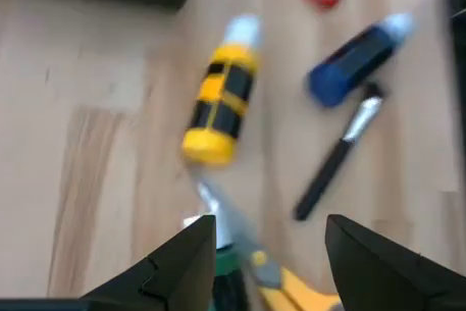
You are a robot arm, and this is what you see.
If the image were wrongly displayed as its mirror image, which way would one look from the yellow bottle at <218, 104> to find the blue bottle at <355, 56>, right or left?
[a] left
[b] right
a
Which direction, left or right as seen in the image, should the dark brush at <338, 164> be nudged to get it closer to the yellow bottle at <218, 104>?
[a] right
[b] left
b
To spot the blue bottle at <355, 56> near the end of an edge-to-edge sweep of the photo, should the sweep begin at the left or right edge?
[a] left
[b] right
a
